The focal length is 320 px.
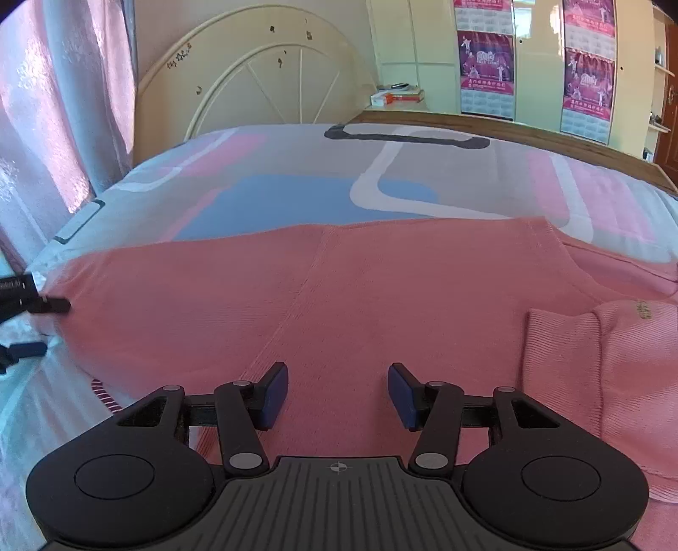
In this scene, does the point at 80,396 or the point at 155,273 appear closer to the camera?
the point at 80,396

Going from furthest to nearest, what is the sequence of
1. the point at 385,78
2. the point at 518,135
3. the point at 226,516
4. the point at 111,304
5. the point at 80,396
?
the point at 385,78 > the point at 518,135 > the point at 111,304 > the point at 80,396 > the point at 226,516

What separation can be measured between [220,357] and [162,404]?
11.6 centimetres

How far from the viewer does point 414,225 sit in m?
0.248

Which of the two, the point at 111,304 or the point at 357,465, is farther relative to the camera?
the point at 111,304

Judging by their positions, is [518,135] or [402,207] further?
[518,135]

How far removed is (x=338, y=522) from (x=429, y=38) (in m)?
2.434

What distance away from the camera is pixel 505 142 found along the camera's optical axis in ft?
1.184

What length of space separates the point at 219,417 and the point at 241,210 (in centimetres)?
28.6

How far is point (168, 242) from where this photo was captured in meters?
0.303

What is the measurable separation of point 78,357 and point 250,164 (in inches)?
13.00

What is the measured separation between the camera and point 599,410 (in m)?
0.118

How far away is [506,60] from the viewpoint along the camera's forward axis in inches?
56.86

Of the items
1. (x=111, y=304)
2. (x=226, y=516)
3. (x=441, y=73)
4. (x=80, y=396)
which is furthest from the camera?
(x=441, y=73)

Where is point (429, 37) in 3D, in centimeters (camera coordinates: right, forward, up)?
(61.5, 156.4, 176.0)

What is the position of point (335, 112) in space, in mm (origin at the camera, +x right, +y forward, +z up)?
(-22, 1500, 975)

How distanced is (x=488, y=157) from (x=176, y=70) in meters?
0.892

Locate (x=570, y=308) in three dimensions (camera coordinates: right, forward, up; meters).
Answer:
(0.151, 0.166, -0.010)

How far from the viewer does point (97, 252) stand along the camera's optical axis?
1.034 ft

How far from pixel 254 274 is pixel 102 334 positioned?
0.155 meters

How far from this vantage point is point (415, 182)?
0.307m

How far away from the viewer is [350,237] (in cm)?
24.8

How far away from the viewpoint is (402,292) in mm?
200
